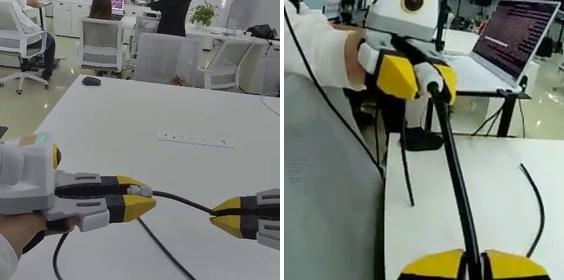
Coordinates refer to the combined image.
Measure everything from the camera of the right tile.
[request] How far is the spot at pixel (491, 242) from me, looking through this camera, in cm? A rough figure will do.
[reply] About 35 cm.
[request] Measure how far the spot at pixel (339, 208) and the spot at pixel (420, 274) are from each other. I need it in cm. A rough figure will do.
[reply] About 25 cm.
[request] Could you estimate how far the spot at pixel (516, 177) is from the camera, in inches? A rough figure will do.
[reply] Roughly 20 in from the viewpoint.
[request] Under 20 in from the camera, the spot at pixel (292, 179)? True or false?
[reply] True.
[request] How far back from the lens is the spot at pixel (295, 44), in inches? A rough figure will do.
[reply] Close to 11 in.
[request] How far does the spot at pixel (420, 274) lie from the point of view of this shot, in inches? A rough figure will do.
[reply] It's about 3 in away.
